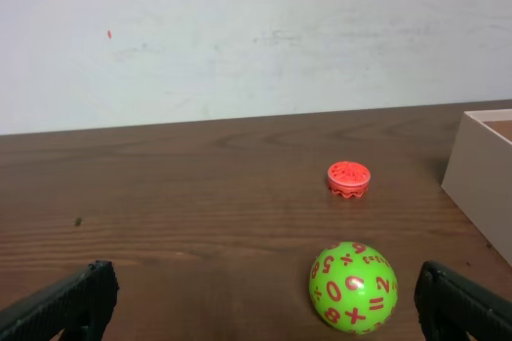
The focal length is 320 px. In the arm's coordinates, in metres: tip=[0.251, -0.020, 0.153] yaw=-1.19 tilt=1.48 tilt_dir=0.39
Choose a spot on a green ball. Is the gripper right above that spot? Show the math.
Green ball: at (352, 276)
Where the gripper would land: below the picture
Offset right in the picture ≈ 0.059 m
Offset up in the picture ≈ 0.083 m
Picture right, in the arm's axes = (cos(yaw), sin(yaw)) = (cos(-1.19), sin(-1.19)) = (0.372, -0.928)
Picture up, in the arm's axes = (-sin(yaw), cos(yaw)) = (0.928, 0.372)
Move = offset right × picture right + offset up × picture up = 0.059 × (0.372, -0.928) + 0.083 × (0.928, 0.372) = (0.099, -0.024) m
Target = tip + move = (0.251, -0.020) + (0.099, -0.024) = (0.350, -0.044) m
Distance to move = √(0.099² + (-0.024)²) = 0.102 m
Lined up (within 0.02 m)? 0.102 ≥ 0.02, so no
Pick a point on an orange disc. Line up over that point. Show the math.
Orange disc: at (348, 173)
Where the gripper would land: below the picture
Offset right in the picture ≈ 0.102 m
Offset up in the picture ≈ 0.267 m
Picture right, in the arm's axes = (cos(yaw), sin(yaw)) = (cos(-1.19), sin(-1.19)) = (0.372, -0.928)
Picture up, in the arm's axes = (-sin(yaw), cos(yaw)) = (0.928, 0.372)
Move = offset right × picture right + offset up × picture up = 0.102 × (0.372, -0.928) + 0.267 × (0.928, 0.372) = (0.286, 0.005) m
Target = tip + move = (0.251, -0.020) + (0.286, 0.005) = (0.537, -0.015) m
Distance to move = √(0.286² + 0.005²) = 0.286 m
Already lined up (within 0.02 m)? 0.286 ≥ 0.02, so no
